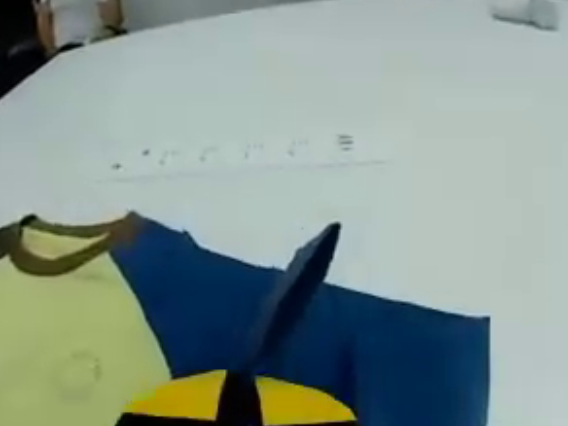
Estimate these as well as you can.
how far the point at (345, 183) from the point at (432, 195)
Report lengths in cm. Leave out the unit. 7.0
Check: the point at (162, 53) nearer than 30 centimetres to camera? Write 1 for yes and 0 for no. 0
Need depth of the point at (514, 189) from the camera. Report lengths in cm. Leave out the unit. 28.5
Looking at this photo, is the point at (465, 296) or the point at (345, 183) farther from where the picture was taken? point at (345, 183)
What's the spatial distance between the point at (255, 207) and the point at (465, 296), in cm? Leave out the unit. 16.8
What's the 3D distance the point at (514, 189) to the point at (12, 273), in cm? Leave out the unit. 41.1
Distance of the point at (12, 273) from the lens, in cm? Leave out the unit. 28.7
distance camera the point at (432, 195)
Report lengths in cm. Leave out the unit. 29.6
